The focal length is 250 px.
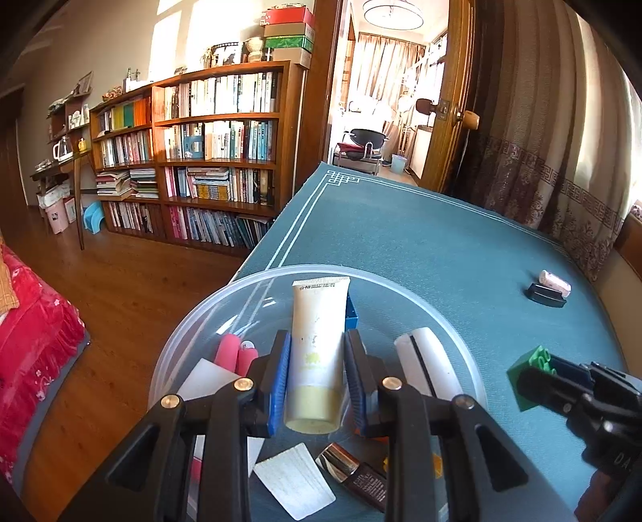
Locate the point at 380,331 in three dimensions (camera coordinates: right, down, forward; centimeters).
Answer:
(5.7, 5.0, 20.8)

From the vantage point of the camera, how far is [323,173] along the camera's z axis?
1.686ft

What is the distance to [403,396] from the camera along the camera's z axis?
0.230 feet

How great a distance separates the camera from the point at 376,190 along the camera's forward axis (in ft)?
1.550

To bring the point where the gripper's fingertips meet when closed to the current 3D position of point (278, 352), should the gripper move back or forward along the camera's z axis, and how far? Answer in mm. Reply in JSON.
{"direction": "back", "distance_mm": 31}

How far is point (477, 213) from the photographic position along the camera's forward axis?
475mm

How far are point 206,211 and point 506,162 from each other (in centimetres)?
149.2

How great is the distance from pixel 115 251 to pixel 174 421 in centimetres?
193.2

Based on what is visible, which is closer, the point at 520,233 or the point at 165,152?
the point at 520,233

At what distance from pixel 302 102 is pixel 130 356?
1.472 meters

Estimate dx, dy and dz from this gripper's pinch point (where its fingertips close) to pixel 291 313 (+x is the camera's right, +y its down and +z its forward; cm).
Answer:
(-2.1, -0.1, 7.9)

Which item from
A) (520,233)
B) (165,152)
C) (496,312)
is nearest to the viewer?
(496,312)

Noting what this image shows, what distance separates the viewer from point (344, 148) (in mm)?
2697

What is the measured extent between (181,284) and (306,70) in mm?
1305

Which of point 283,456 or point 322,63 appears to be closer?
point 283,456

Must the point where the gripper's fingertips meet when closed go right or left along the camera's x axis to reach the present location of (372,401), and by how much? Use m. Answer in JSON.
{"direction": "right", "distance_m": 0.019}

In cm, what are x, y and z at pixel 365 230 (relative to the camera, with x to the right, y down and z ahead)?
(7.1, -6.3, 34.5)

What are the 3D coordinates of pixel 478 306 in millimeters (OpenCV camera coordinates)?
(193, 38, 246)

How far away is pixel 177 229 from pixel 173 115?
29.98 inches

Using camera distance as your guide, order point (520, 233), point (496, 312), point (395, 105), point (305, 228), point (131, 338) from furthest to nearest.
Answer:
point (395, 105) > point (131, 338) > point (520, 233) > point (305, 228) > point (496, 312)

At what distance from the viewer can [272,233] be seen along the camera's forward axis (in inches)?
12.52

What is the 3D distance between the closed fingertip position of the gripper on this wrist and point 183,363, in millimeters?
94

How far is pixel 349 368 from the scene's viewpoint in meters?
0.097

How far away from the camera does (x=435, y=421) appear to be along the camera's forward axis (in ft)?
0.209

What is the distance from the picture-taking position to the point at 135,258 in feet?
4.327

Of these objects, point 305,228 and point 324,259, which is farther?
point 305,228

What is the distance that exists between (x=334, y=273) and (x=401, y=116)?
456.0 cm
